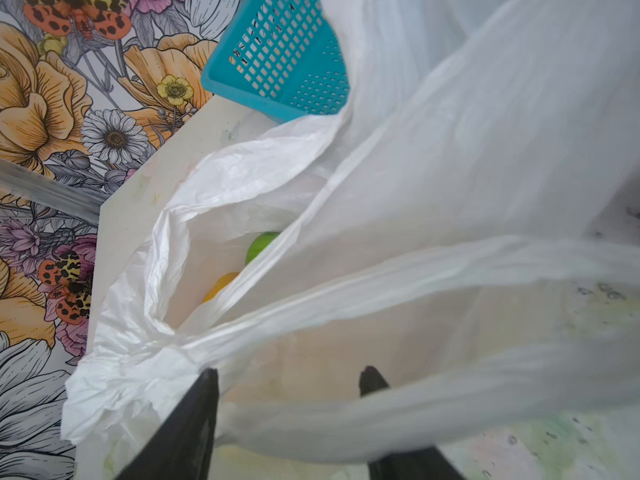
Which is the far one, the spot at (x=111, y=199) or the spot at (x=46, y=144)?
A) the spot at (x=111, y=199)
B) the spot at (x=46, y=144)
A) the spot at (x=111, y=199)

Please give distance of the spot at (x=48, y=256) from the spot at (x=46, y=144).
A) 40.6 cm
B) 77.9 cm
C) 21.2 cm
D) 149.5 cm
C) 21.2 cm

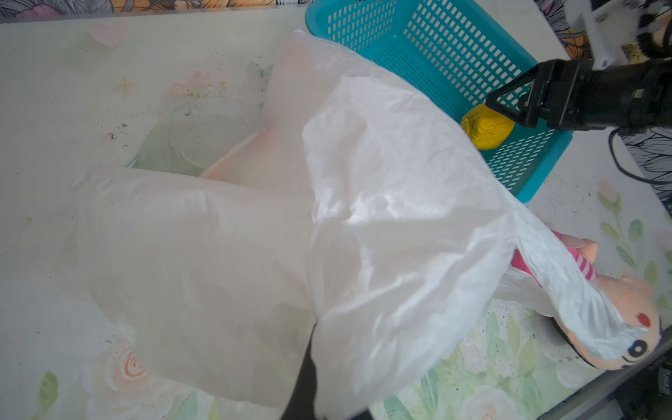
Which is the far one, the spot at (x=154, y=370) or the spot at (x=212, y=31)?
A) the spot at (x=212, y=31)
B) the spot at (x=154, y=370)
A) the spot at (x=212, y=31)

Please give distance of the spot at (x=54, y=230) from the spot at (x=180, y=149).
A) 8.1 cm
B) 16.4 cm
B) 16.4 cm

